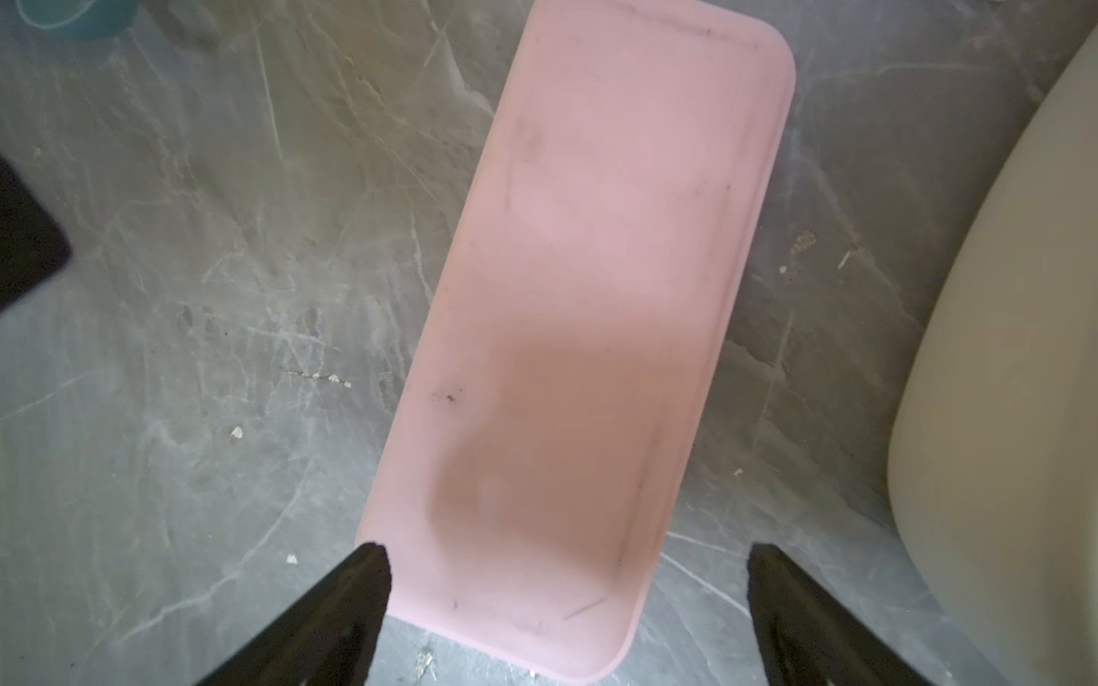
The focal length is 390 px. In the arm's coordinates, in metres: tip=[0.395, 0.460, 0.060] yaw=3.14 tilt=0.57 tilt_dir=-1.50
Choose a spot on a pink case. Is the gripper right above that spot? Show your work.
Pink case: pixel (543, 432)
Spot straight below the gripper: (562, 533)
Gap right in the image ≈ -0.006 m
Gap up in the image ≈ 0.028 m
Image right, in the arm's axes = (cos(yaw), sin(yaw)) = (cos(3.14), sin(3.14)) = (-1.000, 0.002)
Image up, in the arm's axes = (-sin(yaw), cos(yaw)) = (-0.002, -1.000)
Move = gap right * image right + gap up * image up = -0.006 * (-1.000, 0.002) + 0.028 * (-0.002, -1.000) = (0.006, -0.028) m
Target = tip + move = (0.395, 0.460) + (0.006, -0.028) = (0.401, 0.432) m
Distance to move = sqrt(0.006^2 + (-0.028)^2) = 0.029 m
Lined up (within 0.02 m)? 0.029 >= 0.02, so no
